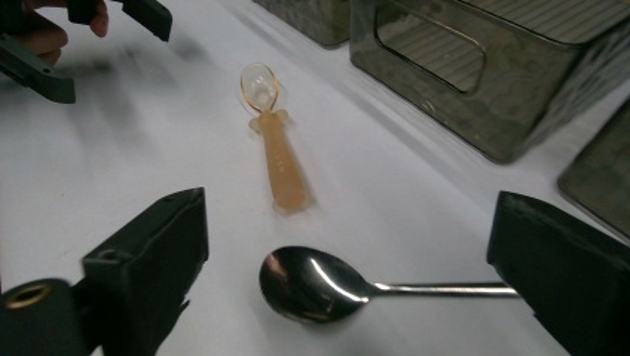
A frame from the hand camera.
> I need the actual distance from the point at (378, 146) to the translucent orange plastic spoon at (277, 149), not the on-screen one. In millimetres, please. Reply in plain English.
I get 64mm.
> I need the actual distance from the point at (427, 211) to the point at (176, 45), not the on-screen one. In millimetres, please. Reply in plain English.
I get 281mm.
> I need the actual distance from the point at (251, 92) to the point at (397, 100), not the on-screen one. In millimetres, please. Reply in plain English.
I get 111mm.
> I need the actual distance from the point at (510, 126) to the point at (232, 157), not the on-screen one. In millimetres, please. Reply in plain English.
I get 164mm.
